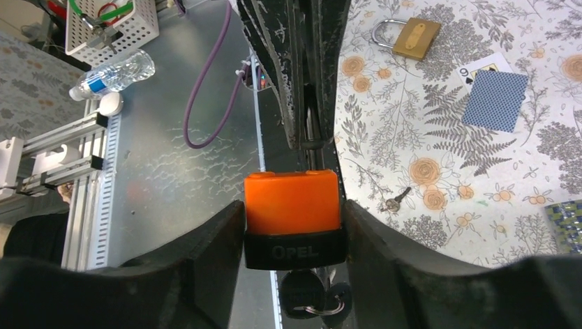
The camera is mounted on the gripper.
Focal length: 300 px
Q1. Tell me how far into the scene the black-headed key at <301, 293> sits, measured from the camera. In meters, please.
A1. 0.129 meters

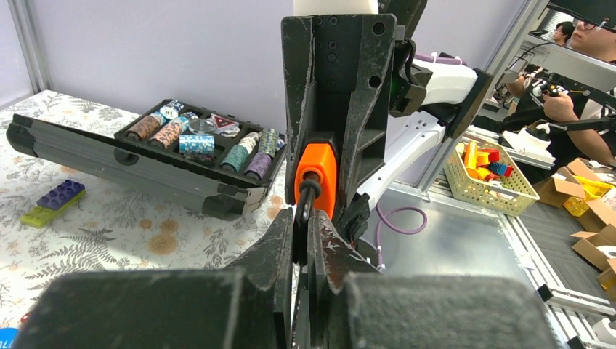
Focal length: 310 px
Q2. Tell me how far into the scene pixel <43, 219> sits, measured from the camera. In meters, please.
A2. 0.487 meters

